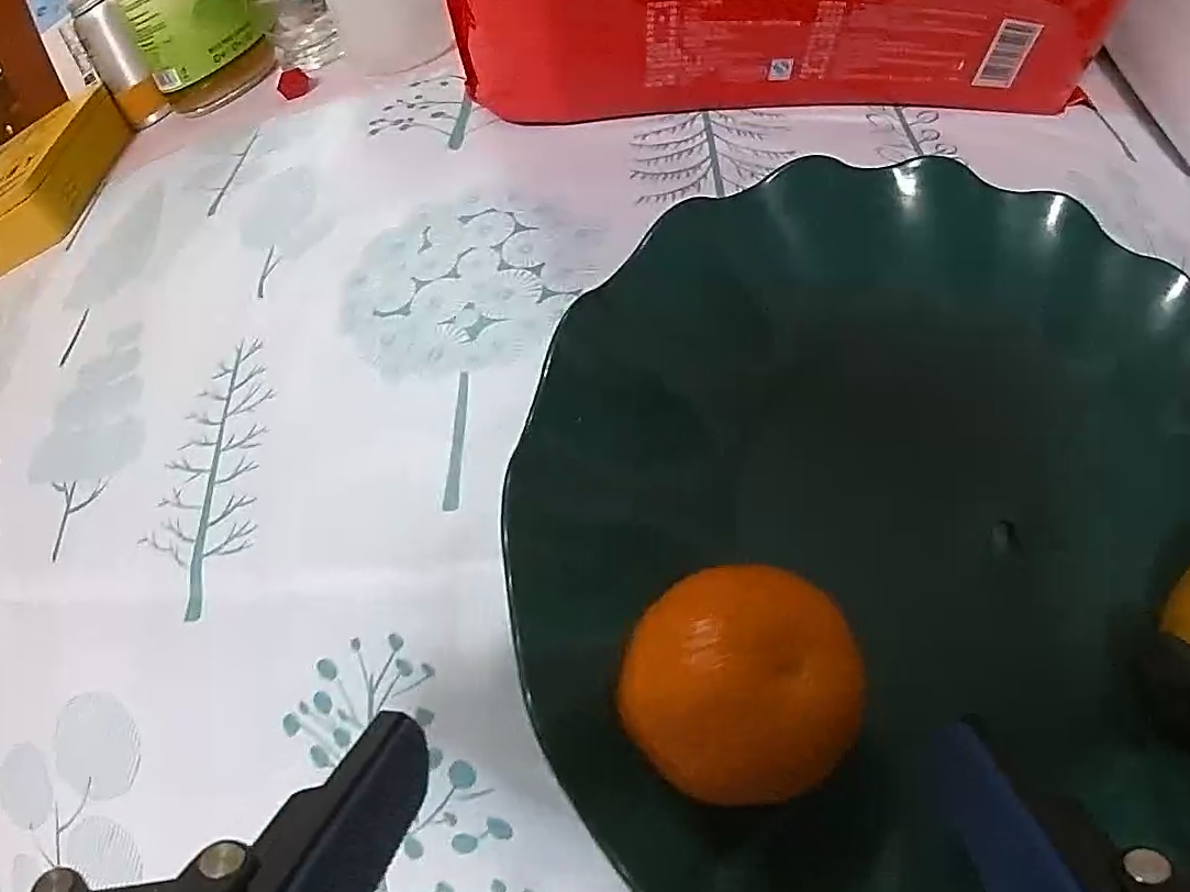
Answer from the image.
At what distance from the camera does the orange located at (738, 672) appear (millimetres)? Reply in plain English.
About 110 millimeters.
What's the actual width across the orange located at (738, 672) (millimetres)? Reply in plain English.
roughly 44 millimeters
